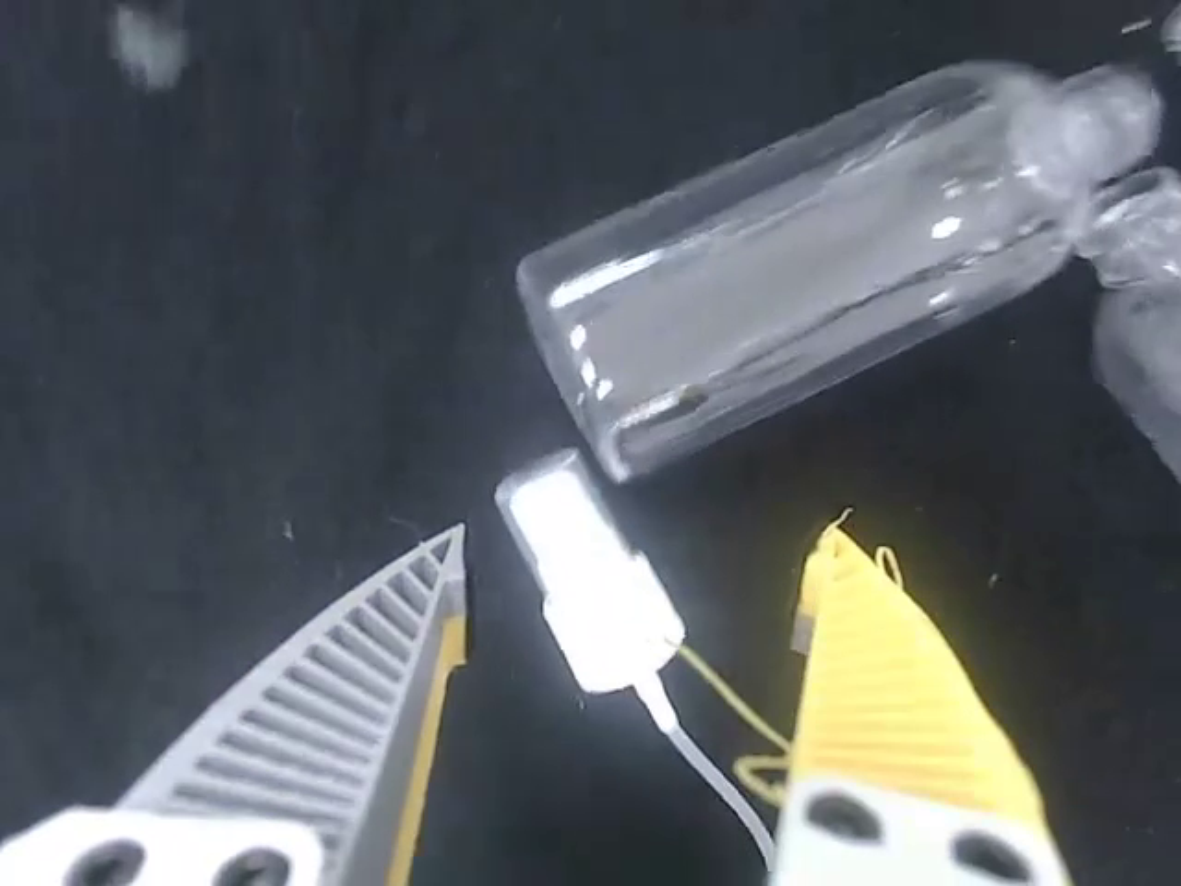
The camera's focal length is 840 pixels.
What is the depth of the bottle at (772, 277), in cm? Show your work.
Physical size: about 11.1 cm
Opposite edges: (556, 379), (1156, 97)
Size in the image = sqrt((1156 - 556)^2 + (379 - 97)^2) = 663 px
Depth = focal length * physical size / size in the image = 840 * 11.1 / 663 = 14.1 cm
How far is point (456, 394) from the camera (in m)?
0.16
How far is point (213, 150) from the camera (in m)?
0.15
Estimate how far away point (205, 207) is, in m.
0.15
